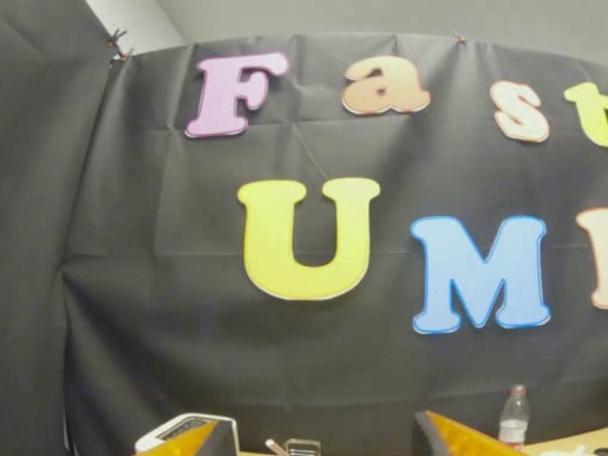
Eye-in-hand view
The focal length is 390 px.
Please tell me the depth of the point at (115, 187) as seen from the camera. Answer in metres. 1.002
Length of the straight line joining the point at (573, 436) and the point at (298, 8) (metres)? 2.955
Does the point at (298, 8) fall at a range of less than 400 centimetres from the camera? Yes
